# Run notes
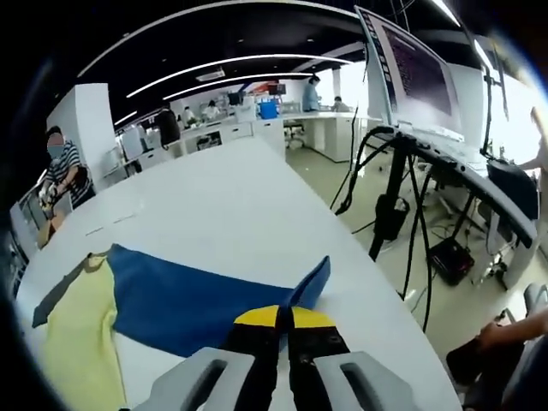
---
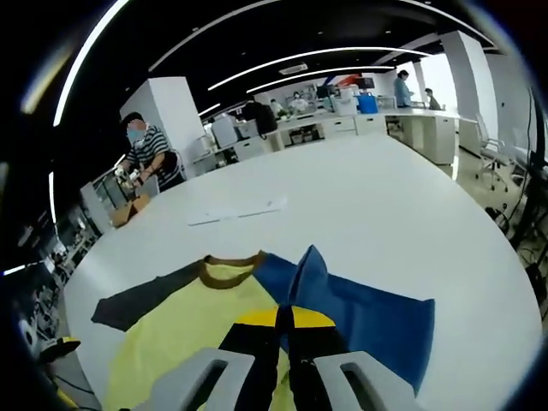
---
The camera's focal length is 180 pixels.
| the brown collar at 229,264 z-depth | 29.5 cm |
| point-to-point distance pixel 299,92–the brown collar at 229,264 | 603.2 cm |
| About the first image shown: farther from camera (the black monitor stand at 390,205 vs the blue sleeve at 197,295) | the black monitor stand |
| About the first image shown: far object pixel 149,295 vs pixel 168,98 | pixel 168,98 |
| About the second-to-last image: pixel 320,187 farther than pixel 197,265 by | 177.2 cm |
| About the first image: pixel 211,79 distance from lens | 407.9 cm |
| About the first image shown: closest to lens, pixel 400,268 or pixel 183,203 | pixel 183,203 |
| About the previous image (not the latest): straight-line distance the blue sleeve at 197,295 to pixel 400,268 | 124.8 cm |
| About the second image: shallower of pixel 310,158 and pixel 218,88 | pixel 310,158 |
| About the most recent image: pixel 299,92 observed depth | 464.8 cm |
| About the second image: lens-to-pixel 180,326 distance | 19.8 cm |
